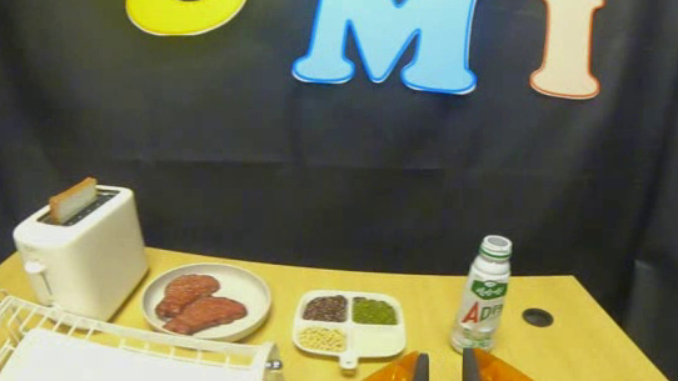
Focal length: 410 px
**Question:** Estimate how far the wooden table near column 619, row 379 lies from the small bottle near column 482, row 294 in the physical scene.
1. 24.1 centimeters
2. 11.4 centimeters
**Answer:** 1

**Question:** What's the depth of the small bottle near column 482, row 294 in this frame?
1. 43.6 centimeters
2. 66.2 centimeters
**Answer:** 1

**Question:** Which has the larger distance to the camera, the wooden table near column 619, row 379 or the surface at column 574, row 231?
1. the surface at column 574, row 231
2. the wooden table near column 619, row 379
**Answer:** 1

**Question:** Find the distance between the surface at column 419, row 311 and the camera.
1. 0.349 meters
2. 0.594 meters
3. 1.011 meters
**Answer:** 2

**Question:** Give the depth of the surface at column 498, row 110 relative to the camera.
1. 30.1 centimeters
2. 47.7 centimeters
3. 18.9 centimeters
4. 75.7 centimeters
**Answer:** 4

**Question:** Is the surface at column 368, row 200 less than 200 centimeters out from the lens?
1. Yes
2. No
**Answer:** 1

